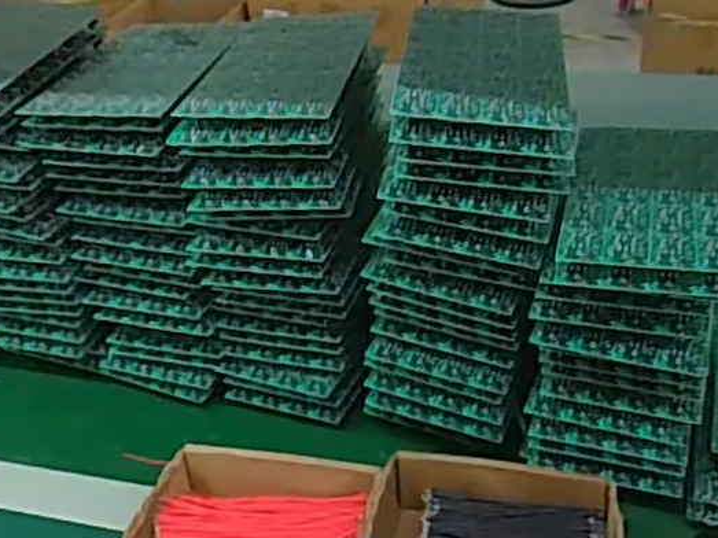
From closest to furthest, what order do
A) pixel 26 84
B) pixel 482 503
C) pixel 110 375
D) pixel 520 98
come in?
pixel 520 98 < pixel 482 503 < pixel 26 84 < pixel 110 375

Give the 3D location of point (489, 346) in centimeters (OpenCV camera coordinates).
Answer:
(9.1, 5.4, 63.1)

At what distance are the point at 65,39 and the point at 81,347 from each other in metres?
0.254

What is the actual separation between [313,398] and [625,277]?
11.19 inches

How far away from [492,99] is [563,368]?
0.194 m

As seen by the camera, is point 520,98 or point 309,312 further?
point 309,312

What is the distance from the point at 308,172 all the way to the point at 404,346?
0.489 feet

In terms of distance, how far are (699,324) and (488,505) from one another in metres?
0.184

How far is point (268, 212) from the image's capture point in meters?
0.611

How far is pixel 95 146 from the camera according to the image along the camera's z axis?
0.637 meters

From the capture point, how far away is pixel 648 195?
58.3 cm

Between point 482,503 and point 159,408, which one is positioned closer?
point 482,503

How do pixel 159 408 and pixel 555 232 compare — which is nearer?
pixel 555 232

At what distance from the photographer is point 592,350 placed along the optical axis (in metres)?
0.567

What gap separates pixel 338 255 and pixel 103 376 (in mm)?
262

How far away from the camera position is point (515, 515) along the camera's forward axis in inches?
23.77

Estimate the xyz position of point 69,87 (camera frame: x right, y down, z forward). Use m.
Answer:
(-0.210, -0.132, 0.667)

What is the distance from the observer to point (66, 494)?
0.665 meters

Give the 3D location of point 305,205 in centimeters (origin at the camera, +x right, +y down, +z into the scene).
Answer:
(-3.5, -4.2, 60.0)

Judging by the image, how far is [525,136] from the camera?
532 millimetres

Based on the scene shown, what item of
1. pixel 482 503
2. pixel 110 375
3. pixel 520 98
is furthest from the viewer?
pixel 110 375

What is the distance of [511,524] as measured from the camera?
593 mm

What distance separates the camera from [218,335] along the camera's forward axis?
2.365ft
